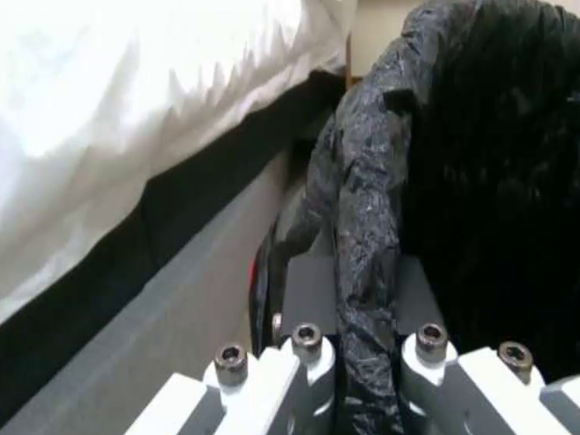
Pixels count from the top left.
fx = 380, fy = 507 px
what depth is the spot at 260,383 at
8 cm, roughly.
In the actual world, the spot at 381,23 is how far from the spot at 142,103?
roughly 72 cm
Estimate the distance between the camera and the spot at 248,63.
Around 60 cm.
